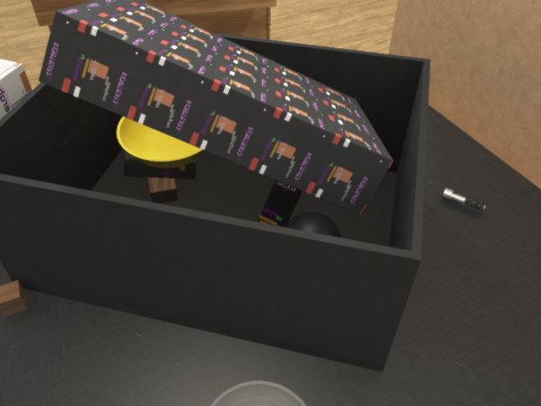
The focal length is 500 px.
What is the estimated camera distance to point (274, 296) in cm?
43.7

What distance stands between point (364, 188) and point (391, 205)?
217 millimetres

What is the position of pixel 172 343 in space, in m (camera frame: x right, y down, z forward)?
(-0.098, 0.141, 0.499)

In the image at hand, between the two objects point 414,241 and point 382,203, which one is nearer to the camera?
point 414,241

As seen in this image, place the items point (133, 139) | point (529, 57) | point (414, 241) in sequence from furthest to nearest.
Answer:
point (529, 57) > point (133, 139) > point (414, 241)

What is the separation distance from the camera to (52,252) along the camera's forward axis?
47.8cm

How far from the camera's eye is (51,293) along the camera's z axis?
1.765 feet

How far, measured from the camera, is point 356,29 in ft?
7.919

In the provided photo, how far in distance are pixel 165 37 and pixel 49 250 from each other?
9.01 inches

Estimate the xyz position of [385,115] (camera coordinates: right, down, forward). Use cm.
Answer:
(14.4, -10.9, 62.3)

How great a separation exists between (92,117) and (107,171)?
0.084 metres

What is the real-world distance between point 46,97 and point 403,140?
426 mm

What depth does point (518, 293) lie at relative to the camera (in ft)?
1.788

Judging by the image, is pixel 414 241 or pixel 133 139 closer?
pixel 414 241

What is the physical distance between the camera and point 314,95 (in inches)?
20.13

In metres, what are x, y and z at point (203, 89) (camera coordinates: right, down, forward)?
(-0.053, -0.090, 0.393)

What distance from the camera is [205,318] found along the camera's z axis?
492 mm

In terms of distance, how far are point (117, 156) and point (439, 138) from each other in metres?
0.468

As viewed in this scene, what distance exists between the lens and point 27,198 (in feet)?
1.401

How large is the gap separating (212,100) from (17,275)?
0.993 ft

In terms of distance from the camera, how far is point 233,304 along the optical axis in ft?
1.517

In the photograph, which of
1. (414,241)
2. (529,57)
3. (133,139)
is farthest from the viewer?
(529,57)
